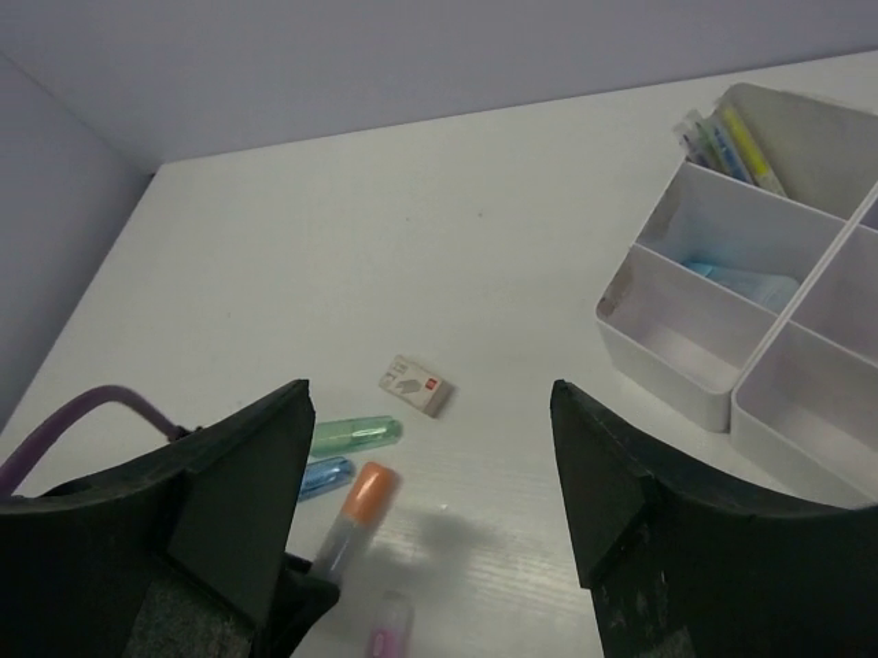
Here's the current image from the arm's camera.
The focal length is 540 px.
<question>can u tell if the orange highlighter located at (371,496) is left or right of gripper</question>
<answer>left</answer>
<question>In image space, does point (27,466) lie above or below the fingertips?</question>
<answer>below</answer>
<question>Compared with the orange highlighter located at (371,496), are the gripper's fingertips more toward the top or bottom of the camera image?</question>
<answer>top</answer>
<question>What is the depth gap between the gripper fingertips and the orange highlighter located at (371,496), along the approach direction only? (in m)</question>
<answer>0.080</answer>
